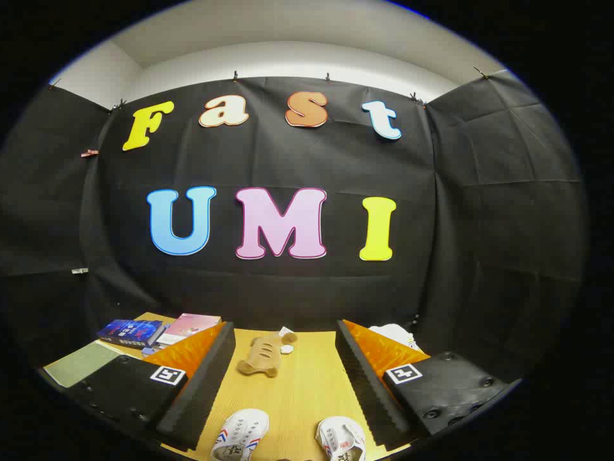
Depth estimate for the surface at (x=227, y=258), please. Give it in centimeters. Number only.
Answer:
78.1
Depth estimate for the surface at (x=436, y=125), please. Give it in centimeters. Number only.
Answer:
83.6
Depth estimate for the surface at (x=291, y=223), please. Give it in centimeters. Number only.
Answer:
80.9
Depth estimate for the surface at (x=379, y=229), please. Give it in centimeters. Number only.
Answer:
85.5
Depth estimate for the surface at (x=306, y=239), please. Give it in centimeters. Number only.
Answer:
81.8
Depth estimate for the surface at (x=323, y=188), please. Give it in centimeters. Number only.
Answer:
82.6
